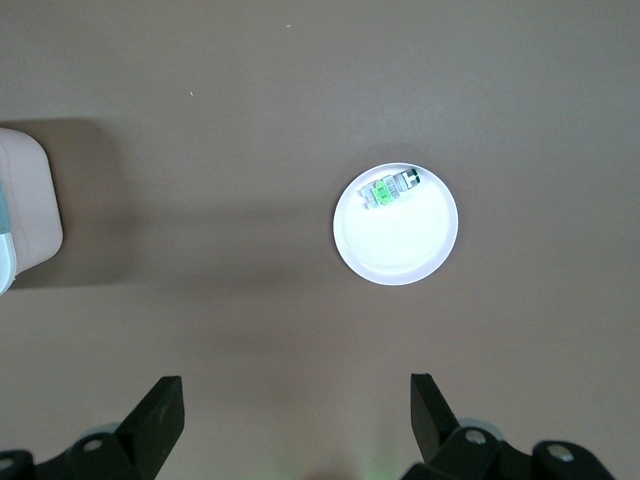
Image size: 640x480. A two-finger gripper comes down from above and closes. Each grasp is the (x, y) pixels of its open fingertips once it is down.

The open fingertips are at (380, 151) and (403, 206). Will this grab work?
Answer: Yes

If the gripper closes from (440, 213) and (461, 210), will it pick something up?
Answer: Yes

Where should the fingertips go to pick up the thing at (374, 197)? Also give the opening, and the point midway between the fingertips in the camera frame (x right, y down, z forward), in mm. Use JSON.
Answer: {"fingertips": [[425, 196], [446, 176]], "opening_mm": 41, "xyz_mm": [169, -82, 574]}

